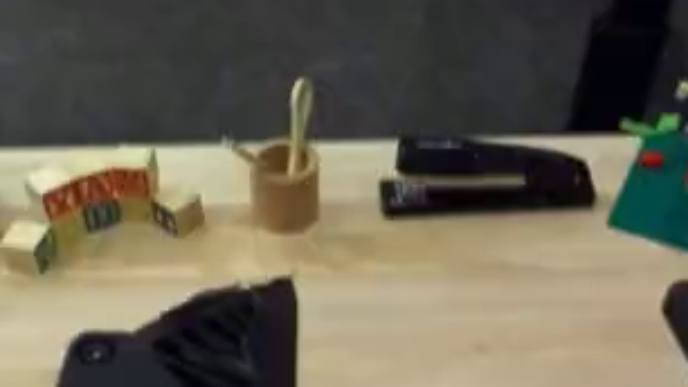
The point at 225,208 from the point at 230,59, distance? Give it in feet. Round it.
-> 6 feet.
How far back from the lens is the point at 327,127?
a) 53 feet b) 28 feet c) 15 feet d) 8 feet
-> d)
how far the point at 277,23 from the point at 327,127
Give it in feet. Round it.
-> 2 feet.
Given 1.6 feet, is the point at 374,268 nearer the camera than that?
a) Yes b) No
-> b)
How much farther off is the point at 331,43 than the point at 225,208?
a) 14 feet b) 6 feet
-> b)
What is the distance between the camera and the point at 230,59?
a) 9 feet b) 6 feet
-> a)
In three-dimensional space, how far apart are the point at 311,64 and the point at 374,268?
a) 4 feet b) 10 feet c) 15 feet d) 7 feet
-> d)
